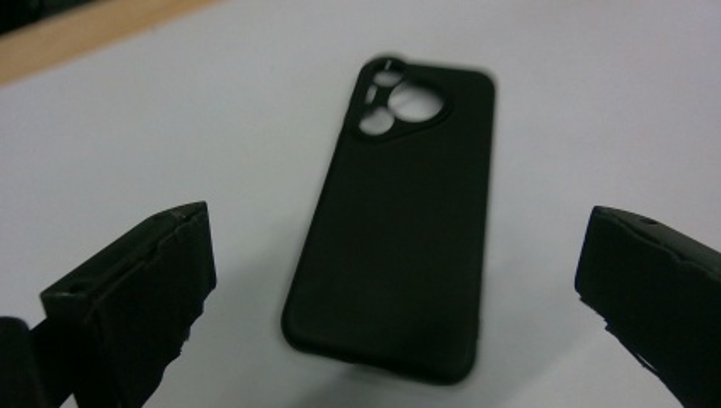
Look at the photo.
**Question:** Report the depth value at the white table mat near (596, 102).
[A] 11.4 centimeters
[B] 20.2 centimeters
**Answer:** B

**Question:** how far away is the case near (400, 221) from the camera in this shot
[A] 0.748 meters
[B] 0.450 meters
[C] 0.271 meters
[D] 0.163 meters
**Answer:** D

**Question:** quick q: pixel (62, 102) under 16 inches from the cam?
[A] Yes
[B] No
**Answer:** A

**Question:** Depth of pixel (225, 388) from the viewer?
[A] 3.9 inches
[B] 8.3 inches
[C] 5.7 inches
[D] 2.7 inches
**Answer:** C

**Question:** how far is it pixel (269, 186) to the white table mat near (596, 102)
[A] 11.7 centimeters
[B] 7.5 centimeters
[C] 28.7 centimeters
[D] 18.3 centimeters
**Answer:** D

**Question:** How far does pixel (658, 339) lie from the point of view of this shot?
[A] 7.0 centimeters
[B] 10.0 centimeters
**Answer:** A

